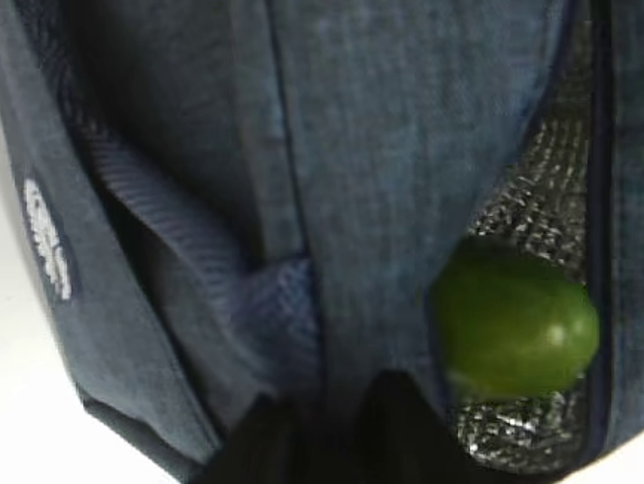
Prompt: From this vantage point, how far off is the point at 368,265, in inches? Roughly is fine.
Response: 4 inches

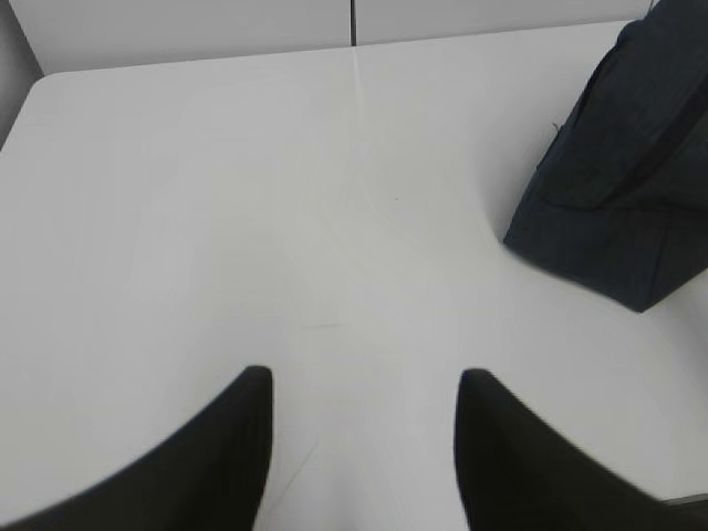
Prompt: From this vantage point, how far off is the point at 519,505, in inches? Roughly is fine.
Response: 3 inches

